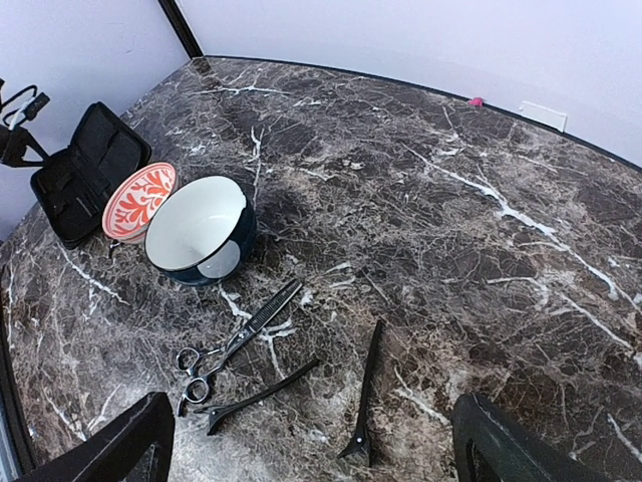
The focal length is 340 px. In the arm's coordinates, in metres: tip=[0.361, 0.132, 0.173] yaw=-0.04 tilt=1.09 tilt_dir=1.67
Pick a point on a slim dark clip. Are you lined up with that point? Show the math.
Slim dark clip: pixel (359, 442)
Going straight down, the gripper lands at: (369, 438)
Error right in the image ≈ -0.006 m
Error up in the image ≈ -0.003 m
Image right, in the arm's axes = (cos(yaw), sin(yaw)) = (cos(-0.04), sin(-0.04)) = (0.999, -0.040)
Image up, in the arm's axes = (-sin(yaw), cos(yaw)) = (0.040, 0.999)
Move = error right * image right + error up * image up = -0.006 * (0.999, -0.040) + (-0.003) * (0.040, 0.999) = (-0.006, -0.003) m
Target = tip + move = (0.361, 0.132) + (-0.006, -0.003) = (0.355, 0.129) m
Distance to move = sqrt((-0.006)^2 + (-0.003)^2) = 0.007 m
Lined up (within 0.02 m)? 0.007 < 0.02, so yes
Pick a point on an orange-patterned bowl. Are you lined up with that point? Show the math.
Orange-patterned bowl: pixel (136, 200)
Going straight down, the gripper lands at: (369, 438)
Error right in the image ≈ -0.276 m
Error up in the image ≈ 0.272 m
Image right, in the arm's axes = (cos(yaw), sin(yaw)) = (cos(-0.04), sin(-0.04)) = (0.999, -0.040)
Image up, in the arm's axes = (-sin(yaw), cos(yaw)) = (0.040, 0.999)
Move = error right * image right + error up * image up = -0.276 * (0.999, -0.040) + 0.272 * (0.040, 0.999) = (-0.265, 0.283) m
Target = tip + move = (0.361, 0.132) + (-0.265, 0.283) = (0.096, 0.415) m
Distance to move = sqrt((-0.265)^2 + 0.283^2) = 0.388 m
Lined up (within 0.02 m)? 0.388 >= 0.02, so no
